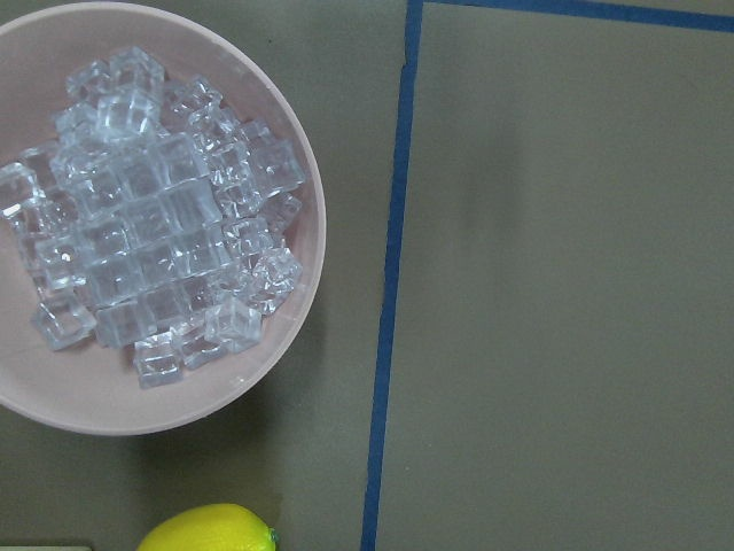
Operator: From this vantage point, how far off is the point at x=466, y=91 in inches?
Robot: 13.4 inches.
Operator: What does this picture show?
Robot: It shows a pale pink bowl of clear cubes beside a yellow lemon-like object, on a surface marked with blue tape.
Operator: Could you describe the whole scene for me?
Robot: A pale pink bowl holding many clear, ice-like cubes sits at the left on a grayish-brown surface. Blue tape runs down the middle and along the top right, marking off an empty area on the right. At the bottom left, part of a yellow lemon-like object is visible, along with the edge of something pale in the corner.
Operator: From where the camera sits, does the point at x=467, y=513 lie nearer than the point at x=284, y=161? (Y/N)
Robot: N.
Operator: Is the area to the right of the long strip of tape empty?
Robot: Yes, it's empty.
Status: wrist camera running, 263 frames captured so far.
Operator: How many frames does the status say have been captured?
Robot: The status says 263 frames have been captured.
